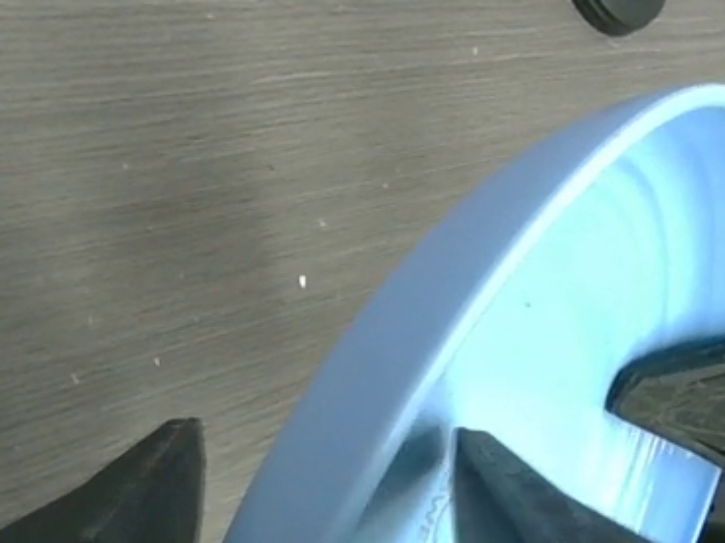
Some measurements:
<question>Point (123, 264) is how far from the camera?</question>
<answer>13.2 in.</answer>
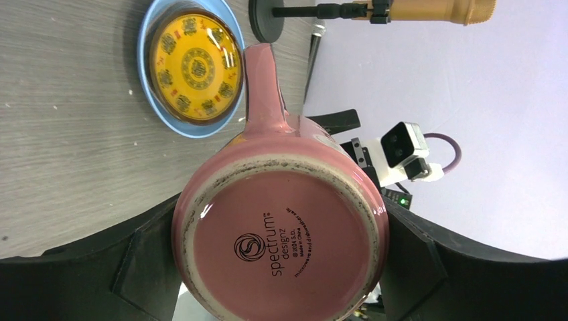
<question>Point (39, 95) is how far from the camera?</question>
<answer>10.2 in.</answer>
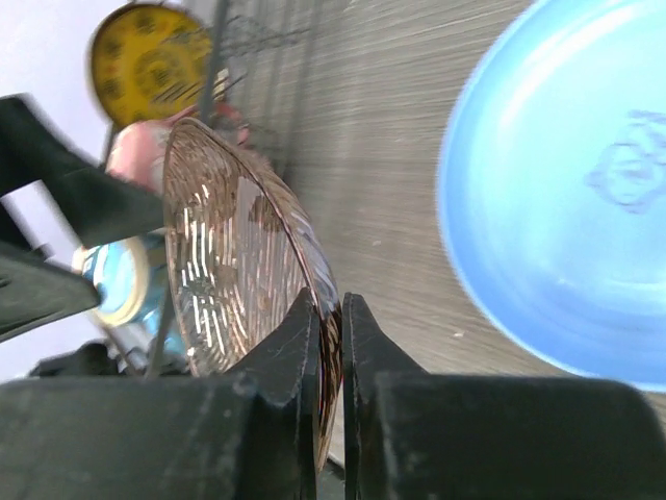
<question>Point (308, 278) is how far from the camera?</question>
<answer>4.8 in.</answer>
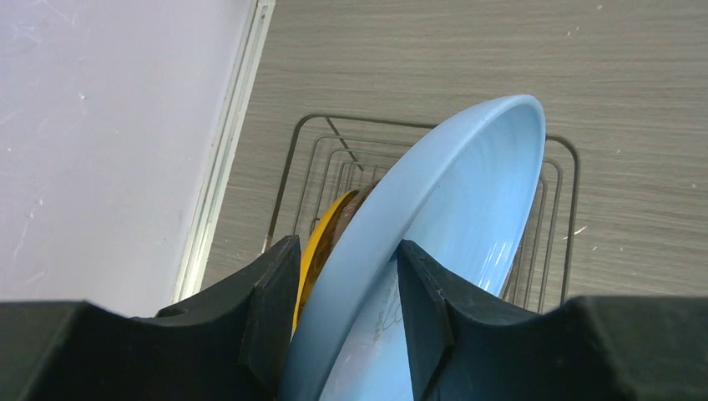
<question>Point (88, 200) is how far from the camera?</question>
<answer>15.9 in.</answer>
